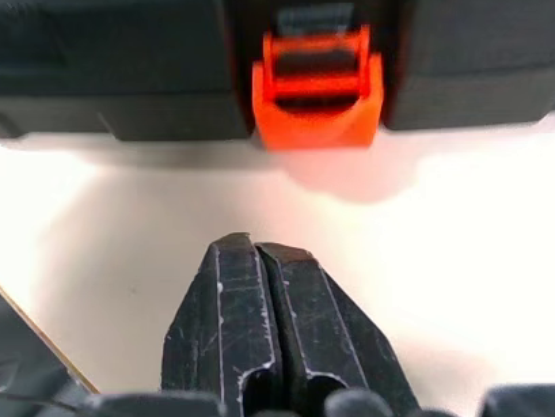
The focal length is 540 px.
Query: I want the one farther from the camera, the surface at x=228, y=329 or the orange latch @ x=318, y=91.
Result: The orange latch @ x=318, y=91
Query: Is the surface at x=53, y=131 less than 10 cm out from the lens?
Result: No
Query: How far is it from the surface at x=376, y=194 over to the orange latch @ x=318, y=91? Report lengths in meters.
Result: 0.037 m
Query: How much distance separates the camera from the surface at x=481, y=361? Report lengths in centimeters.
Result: 12.8 cm
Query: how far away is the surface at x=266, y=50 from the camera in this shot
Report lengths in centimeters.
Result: 11.9 cm
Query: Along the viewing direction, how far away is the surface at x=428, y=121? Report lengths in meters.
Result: 0.143 m
